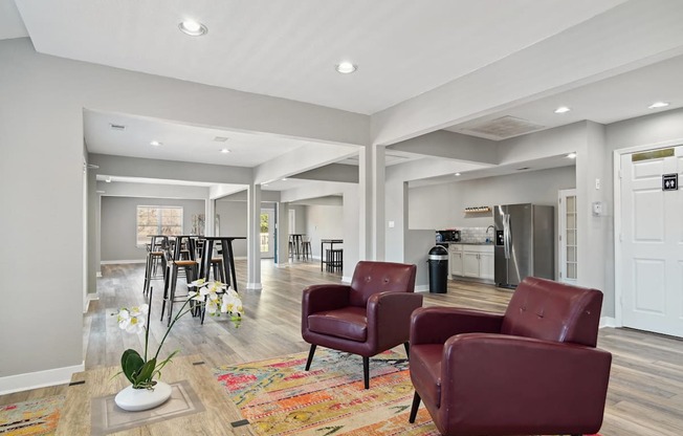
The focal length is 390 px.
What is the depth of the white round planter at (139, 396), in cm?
155.5
